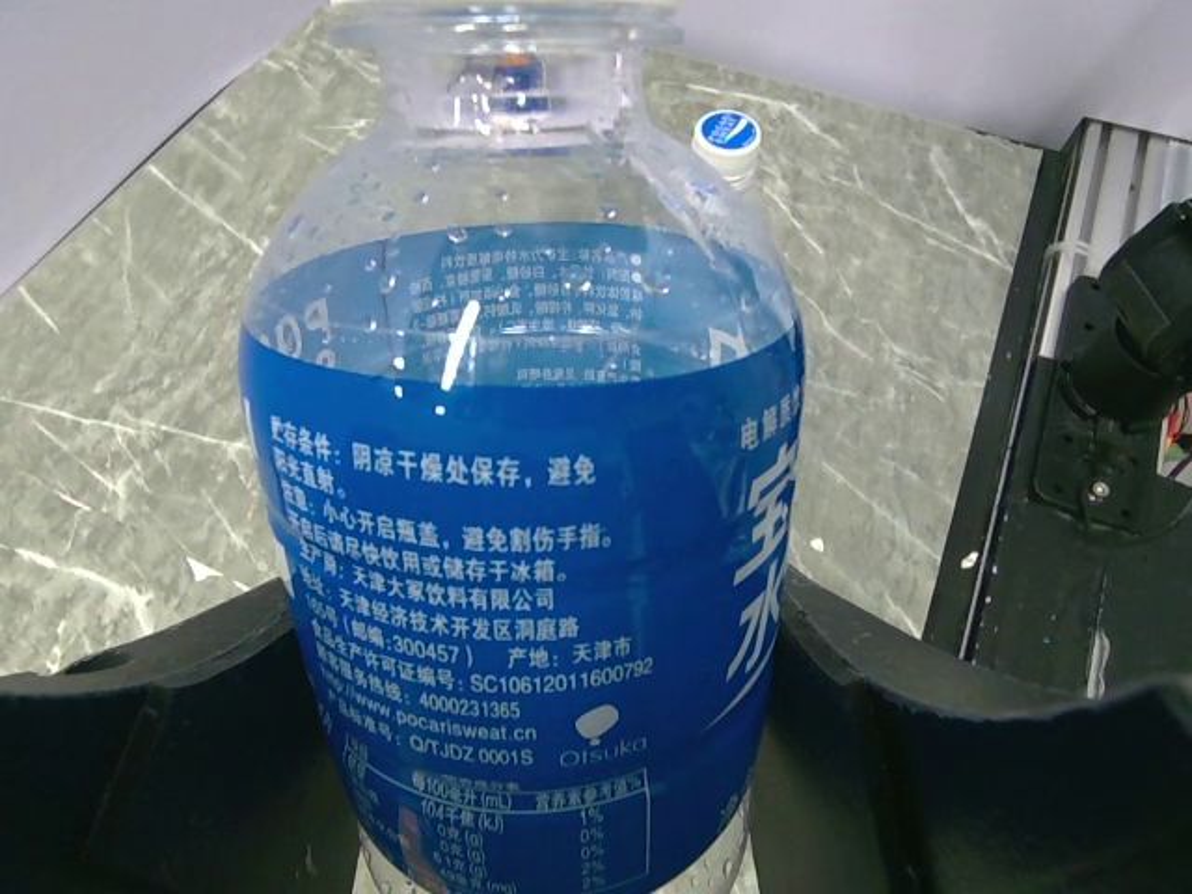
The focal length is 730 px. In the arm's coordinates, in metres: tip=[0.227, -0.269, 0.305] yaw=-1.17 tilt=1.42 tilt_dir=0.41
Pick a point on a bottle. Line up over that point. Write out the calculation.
Bottle: at (524, 336)
Spot straight below the gripper: (564, 538)
Gap right in the picture: about 0.003 m
Gap up in the picture: about -0.019 m, after correcting for the viewing angle (in raw pixels, the point is above the landing spot)
Picture right, in the arm's axes = (cos(yaw), sin(yaw)) = (cos(-1.17), sin(-1.17)) = (0.390, -0.921)
Picture up, in the arm's axes = (-sin(yaw), cos(yaw)) = (0.921, 0.390)
Move = gap right * picture right + gap up * picture up = 0.003 * (0.390, -0.921) + (-0.019) * (0.921, 0.390) = (-0.016, -0.010) m
New position = tip + move = (0.227, -0.269) + (-0.016, -0.010) = (0.211, -0.279) m
Distance to move = sqrt((-0.016)^2 + (-0.010)^2) = 0.019 m
Lined up already (within 0.02 m)? 0.019 < 0.02, so yes
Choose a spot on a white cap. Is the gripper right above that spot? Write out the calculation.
White cap: at (727, 138)
Spot straight below the gripper: (564, 538)
Gap right in the picture: about 0.060 m
Gap up in the picture: about 0.220 m
Picture right, in the arm's axes = (cos(yaw), sin(yaw)) = (cos(-1.17), sin(-1.17)) = (0.390, -0.921)
Picture up, in the arm's axes = (-sin(yaw), cos(yaw)) = (0.921, 0.390)
Move = gap right * picture right + gap up * picture up = 0.060 * (0.390, -0.921) + 0.220 * (0.921, 0.390) = (0.226, 0.031) m
New position = tip + move = (0.227, -0.269) + (0.226, 0.031) = (0.453, -0.238) m
Distance to move = sqrt(0.226^2 + 0.031^2) = 0.228 m
Lined up (within 0.02 m)? 0.228 >= 0.02, so no
